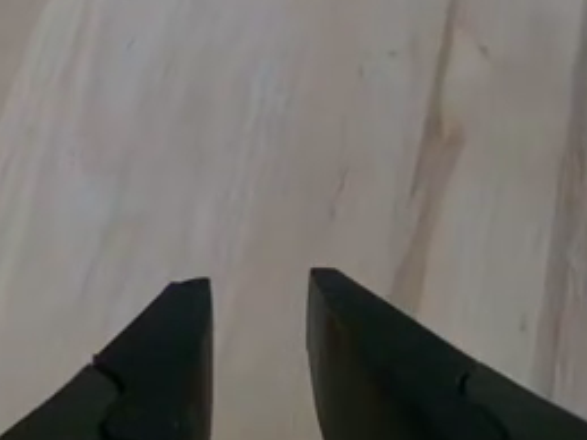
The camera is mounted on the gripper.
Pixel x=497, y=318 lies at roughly 24.5 centimeters from the camera.
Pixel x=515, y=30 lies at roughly 27.1 centimeters from the camera.
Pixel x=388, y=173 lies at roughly 25.1 centimeters from the camera.
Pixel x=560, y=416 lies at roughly 7.0 centimeters from the camera.
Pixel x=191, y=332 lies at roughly 8.4 centimeters from the camera.
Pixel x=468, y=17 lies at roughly 27.0 centimeters from the camera.
